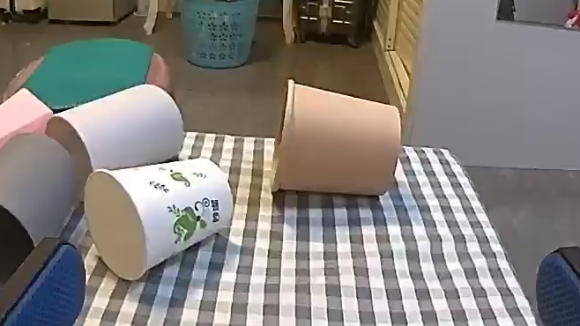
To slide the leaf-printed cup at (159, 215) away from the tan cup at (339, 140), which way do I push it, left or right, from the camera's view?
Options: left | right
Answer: left
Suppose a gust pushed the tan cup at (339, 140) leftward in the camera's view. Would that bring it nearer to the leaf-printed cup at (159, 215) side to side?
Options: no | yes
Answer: yes
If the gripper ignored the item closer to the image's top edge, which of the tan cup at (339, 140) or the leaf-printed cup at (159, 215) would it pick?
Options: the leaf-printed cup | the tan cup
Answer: the leaf-printed cup
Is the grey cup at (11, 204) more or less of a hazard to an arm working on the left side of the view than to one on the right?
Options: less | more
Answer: more
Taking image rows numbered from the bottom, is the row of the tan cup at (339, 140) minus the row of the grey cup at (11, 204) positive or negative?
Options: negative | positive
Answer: positive
